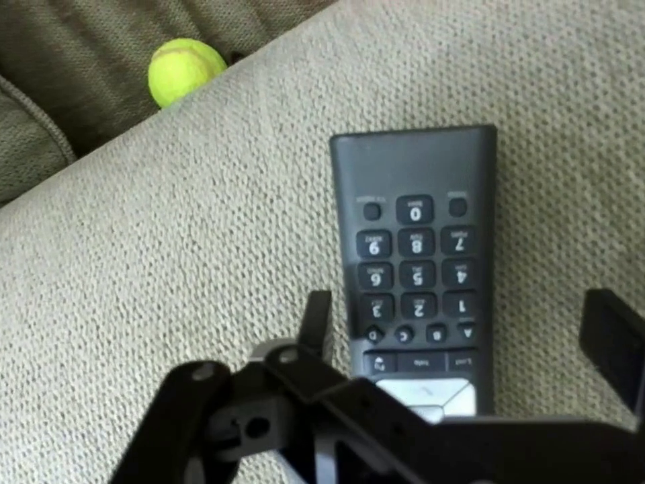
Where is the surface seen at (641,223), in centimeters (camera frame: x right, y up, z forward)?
(10.4, 0.6, 15.2)

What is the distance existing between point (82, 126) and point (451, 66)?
0.336 meters

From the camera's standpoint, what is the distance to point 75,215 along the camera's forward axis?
0.236 meters

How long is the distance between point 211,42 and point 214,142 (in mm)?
214

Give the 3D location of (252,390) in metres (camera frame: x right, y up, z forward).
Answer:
(-0.016, -0.034, 0.115)

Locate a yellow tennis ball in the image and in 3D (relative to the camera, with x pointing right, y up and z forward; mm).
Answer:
(184, 72), at (-98, 121, 364)

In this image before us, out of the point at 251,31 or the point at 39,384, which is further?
the point at 251,31

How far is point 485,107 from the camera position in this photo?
6.47 inches

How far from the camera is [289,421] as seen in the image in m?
0.118

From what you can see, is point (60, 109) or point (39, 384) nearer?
point (39, 384)

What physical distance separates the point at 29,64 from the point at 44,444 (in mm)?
303

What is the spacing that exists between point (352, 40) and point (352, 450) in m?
0.162

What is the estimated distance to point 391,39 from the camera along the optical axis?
0.192 metres

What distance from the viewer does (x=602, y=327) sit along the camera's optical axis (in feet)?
0.432

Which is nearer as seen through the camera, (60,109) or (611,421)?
(611,421)

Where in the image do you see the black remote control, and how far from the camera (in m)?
(414,269), 0.144 m

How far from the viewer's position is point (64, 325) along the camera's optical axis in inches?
8.29

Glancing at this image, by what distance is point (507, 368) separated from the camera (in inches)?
6.54

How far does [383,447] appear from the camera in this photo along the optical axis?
0.081m
